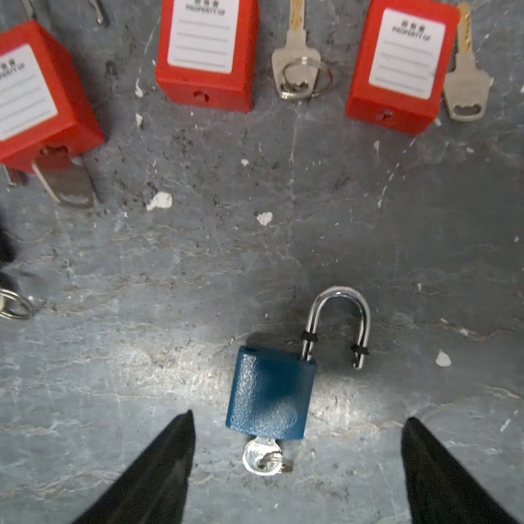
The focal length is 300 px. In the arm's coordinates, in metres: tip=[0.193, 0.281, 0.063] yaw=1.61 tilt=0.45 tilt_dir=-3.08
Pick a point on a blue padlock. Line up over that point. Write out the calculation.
Blue padlock: pixel (271, 394)
Where the gripper would land: (295, 377)
Error right in the image ≈ -0.011 m
Error up in the image ≈ -0.008 m
Image right, in the arm's axes = (cos(yaw), sin(yaw)) = (cos(1.61), sin(1.61)) = (-0.039, 0.999)
Image up, in the arm's axes = (-sin(yaw), cos(yaw)) = (-0.999, -0.039)
Move = error right * image right + error up * image up = -0.011 * (-0.039, 0.999) + (-0.008) * (-0.999, -0.039) = (0.008, -0.011) m
Target = tip + move = (0.193, 0.281) + (0.008, -0.011) = (0.201, 0.270) m
Length of the move = sqrt(0.008^2 + (-0.011)^2) = 0.014 m
Already lined up (within 0.02 m)? 0.014 < 0.02, so yes
